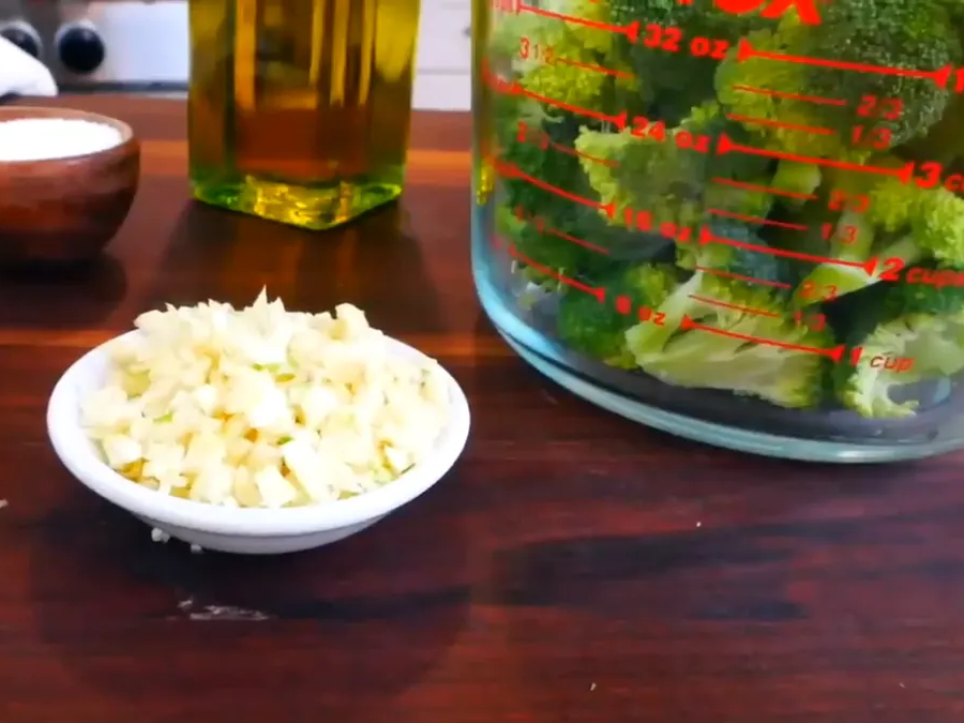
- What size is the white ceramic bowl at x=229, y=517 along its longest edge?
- 3.0 inches
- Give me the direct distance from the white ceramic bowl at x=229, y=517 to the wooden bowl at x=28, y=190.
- 6.6 inches
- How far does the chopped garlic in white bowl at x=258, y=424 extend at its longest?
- 3.6 inches
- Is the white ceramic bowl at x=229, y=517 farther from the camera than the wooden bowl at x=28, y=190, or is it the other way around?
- the wooden bowl
